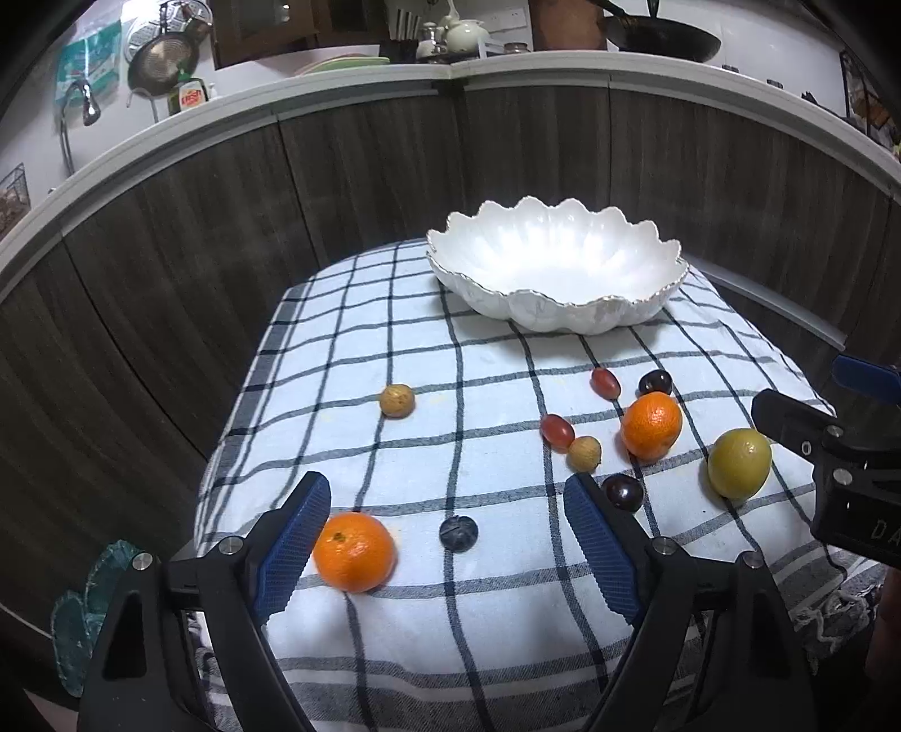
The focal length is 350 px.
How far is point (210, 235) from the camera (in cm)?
42.1
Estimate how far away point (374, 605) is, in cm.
16.2
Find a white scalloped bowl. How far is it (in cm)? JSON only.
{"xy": [563, 315], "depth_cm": 26.0}
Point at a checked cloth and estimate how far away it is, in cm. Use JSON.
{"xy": [495, 637], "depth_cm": 14.3}
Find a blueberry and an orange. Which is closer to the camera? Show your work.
Blueberry: at (459, 532), depth: about 18.4 cm
Orange: at (355, 552), depth: about 15.9 cm
Comparison: 15.9 < 18.4
Closer: orange
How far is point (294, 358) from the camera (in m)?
0.335
